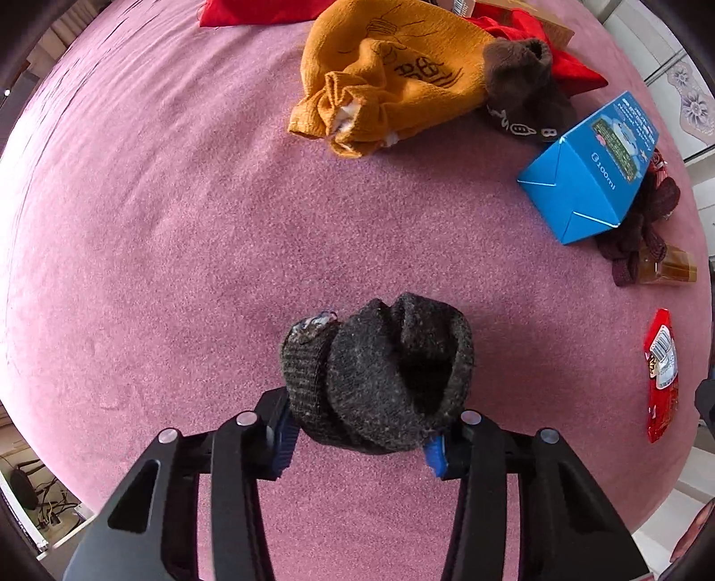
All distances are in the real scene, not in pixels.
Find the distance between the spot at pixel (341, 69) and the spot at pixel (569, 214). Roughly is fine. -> 10 centimetres
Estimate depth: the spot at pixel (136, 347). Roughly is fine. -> 10 centimetres
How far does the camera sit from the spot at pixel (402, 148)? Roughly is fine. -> 11 centimetres
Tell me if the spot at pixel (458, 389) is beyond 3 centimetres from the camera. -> Yes
